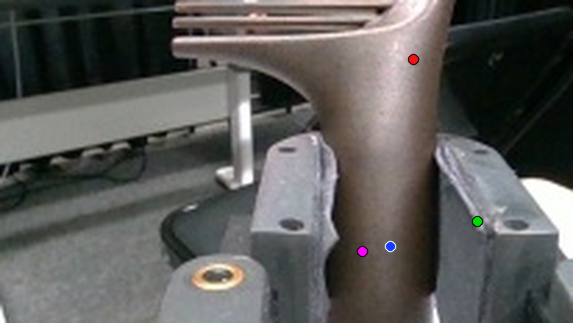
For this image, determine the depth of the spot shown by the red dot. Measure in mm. 98 mm
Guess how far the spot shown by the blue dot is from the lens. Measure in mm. 98 mm
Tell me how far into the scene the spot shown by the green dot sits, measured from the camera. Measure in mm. 80 mm
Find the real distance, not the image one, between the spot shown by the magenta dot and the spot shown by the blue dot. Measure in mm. 5 mm
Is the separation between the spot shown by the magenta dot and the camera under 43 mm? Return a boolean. False
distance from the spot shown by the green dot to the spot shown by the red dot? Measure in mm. 31 mm
